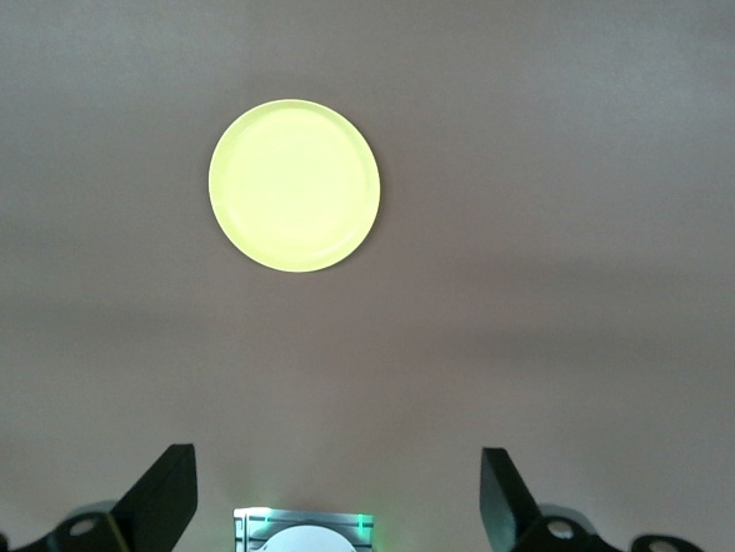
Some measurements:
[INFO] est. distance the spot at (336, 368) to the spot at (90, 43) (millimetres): 445
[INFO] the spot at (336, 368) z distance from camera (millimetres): 607
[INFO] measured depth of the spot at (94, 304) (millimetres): 583
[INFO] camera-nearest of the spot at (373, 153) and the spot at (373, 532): spot at (373, 153)
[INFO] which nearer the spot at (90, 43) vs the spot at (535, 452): spot at (90, 43)
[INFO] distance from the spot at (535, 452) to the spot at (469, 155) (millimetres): 402
